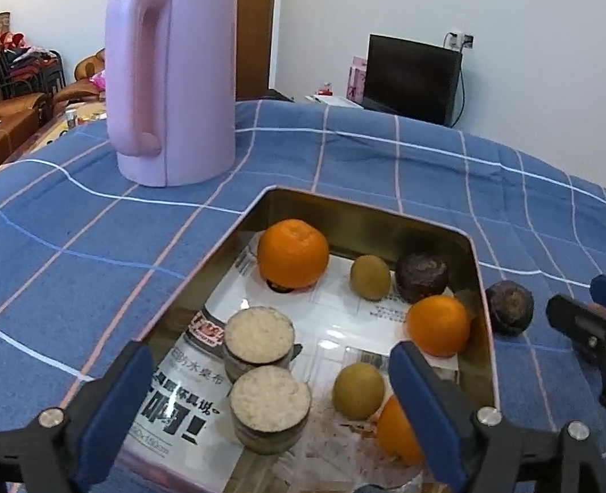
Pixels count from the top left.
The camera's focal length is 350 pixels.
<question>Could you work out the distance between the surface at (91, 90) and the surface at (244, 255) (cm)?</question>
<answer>Straight line: 324.3 centimeters.</answer>
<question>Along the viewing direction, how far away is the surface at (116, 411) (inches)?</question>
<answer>Depth: 2.9 inches.</answer>
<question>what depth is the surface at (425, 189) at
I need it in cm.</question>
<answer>The camera is 37.5 centimeters from the surface at (425, 189).</answer>
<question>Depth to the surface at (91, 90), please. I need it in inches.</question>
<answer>I'd estimate 98.0 inches.</answer>
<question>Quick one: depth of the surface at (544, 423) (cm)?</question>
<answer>The camera is 15.2 centimeters from the surface at (544, 423).</answer>
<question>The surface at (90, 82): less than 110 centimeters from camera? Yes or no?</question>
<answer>No.</answer>
